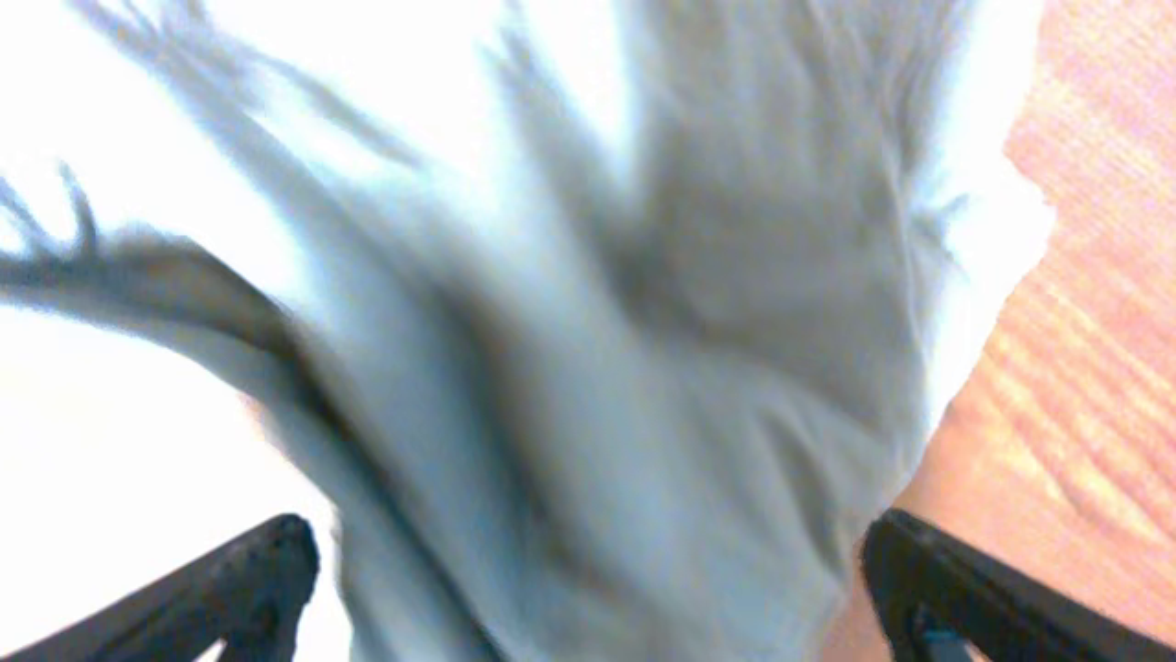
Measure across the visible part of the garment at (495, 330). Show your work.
True span ≈ 34.2 cm
Edges: (120, 330), (989, 330)
Span in the image = 989 − 120 = 869 px
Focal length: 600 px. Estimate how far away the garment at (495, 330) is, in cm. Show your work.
Distance from the camera = focal length × true span ÷ span in the image = 600 × 34.2 ÷ 869 = 23.6 cm
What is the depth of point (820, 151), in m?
0.24
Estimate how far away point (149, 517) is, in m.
0.22
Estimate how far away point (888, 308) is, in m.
0.24
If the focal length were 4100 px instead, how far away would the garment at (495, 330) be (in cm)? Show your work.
Distance from the camera = focal length × true span ÷ span in the image = 4100 × 34.2 ÷ 869 = 161.4 cm
